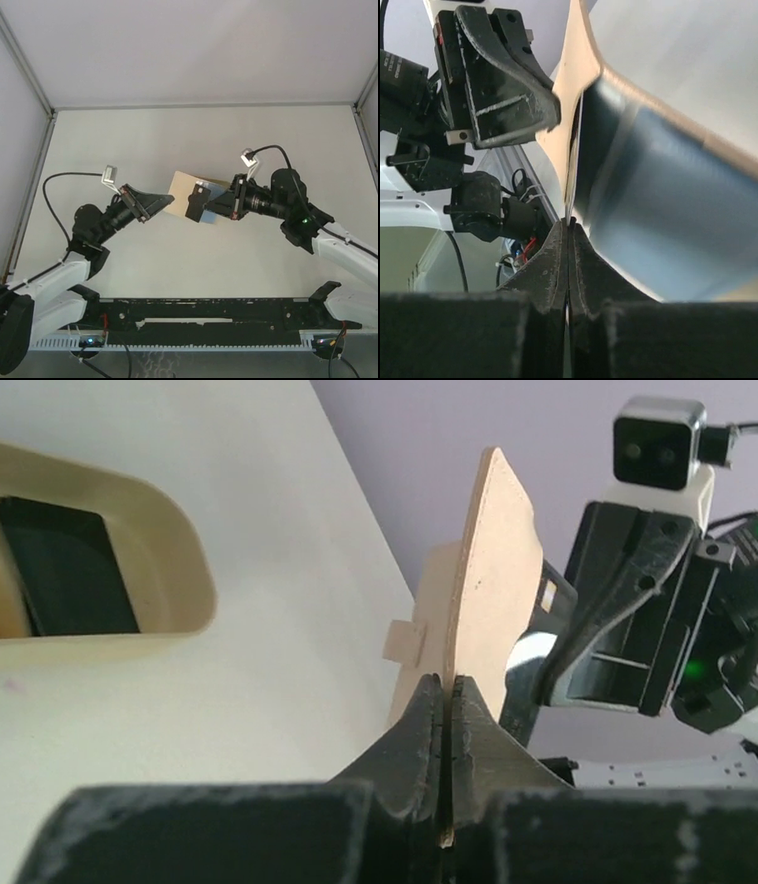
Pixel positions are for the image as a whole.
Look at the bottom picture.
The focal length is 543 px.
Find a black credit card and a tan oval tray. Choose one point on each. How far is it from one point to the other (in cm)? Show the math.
Black credit card: at (63, 569), depth ≈ 29.1 cm
Tan oval tray: at (176, 524), depth ≈ 34.2 cm
Difference across the image ≈ 4.9 cm
Depth difference = 34.2 − 29.1 = 5.1 cm
Distance = √(difference across the image² + depth difference²) = √(4.9² + 5.1²) = 7.1 cm
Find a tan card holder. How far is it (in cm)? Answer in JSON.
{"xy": [491, 569], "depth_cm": 16.1}
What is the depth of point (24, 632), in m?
0.26
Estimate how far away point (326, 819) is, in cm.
3.3
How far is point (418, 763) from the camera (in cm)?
8.5
